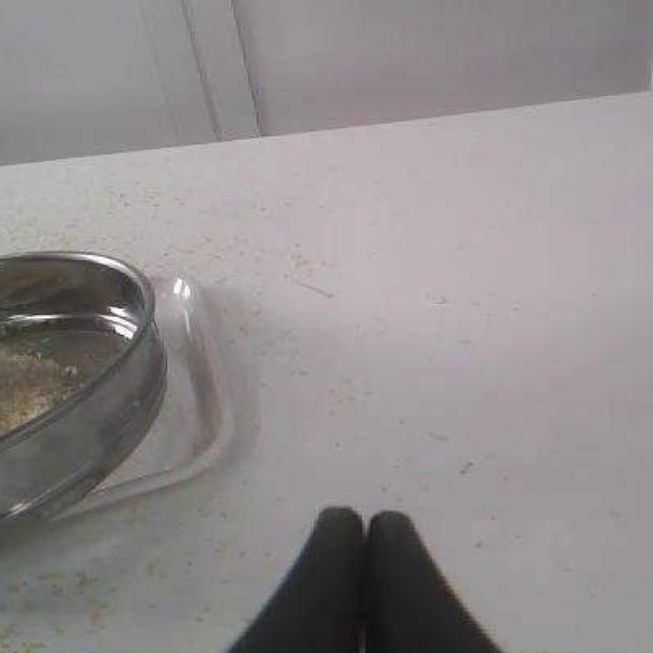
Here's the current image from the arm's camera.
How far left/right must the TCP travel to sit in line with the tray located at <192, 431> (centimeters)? 8.2 centimeters left
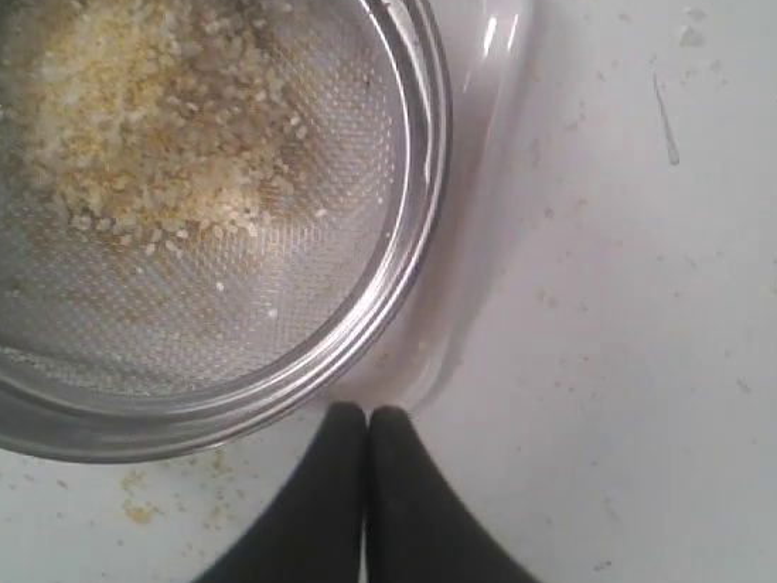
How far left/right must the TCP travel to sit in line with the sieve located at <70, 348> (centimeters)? 11.0 centimeters left
